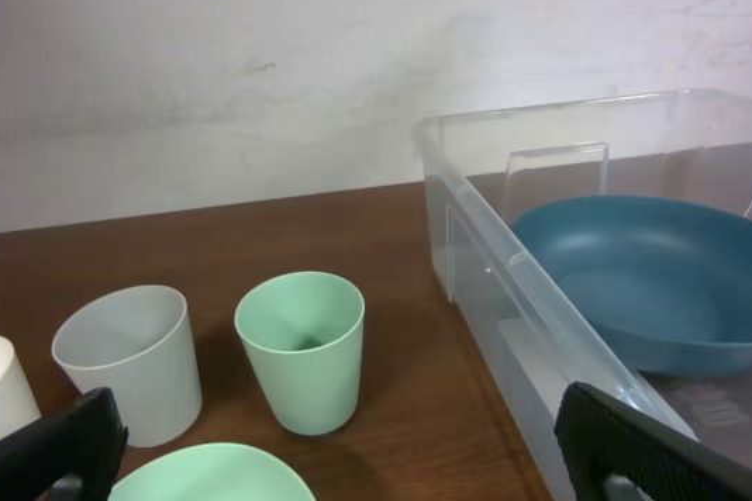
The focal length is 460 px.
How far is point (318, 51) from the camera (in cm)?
54.8
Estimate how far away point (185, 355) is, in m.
0.28
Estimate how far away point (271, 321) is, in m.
0.30
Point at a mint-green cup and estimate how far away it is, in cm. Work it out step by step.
Location: (302, 311)
Opposite edges: (284, 275), (344, 422)
Size in the image = sqrt((344 - 284)^2 + (422 - 275)^2) = 159 px
True size: about 10.1 cm
Distance = focal length * true size / size in the image = 460 * 10.1 / 159 = 29.2 cm
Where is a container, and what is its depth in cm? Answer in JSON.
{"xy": [692, 144], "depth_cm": 41.4}
